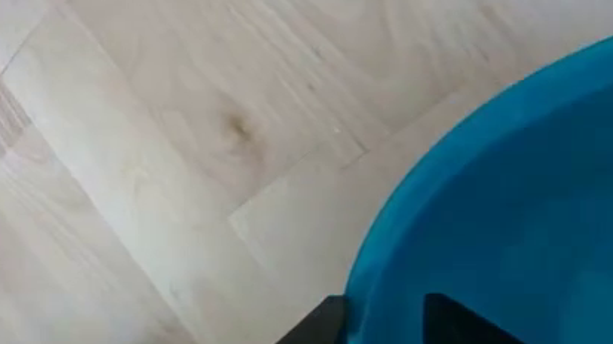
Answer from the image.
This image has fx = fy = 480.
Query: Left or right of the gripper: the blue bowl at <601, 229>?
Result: Right.
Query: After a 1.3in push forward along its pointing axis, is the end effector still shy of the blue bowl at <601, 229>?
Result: Nope.
